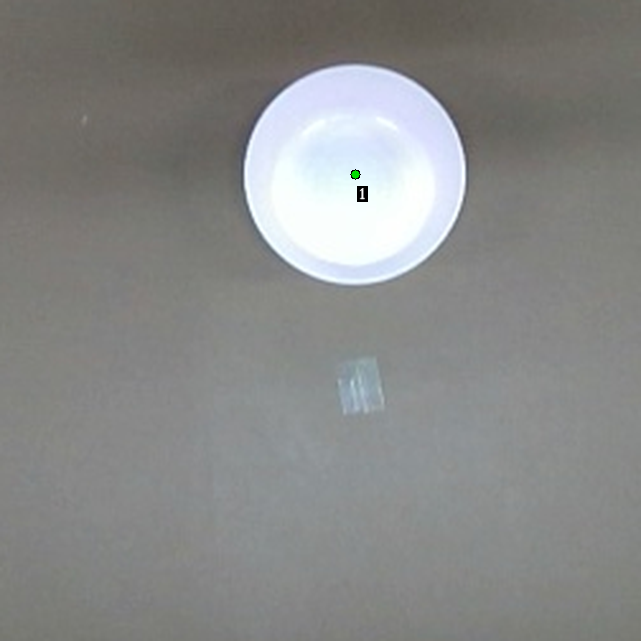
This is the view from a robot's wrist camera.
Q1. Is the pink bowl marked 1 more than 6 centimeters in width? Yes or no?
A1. Yes.

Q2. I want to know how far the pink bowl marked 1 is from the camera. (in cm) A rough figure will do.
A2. 58 centimeters.

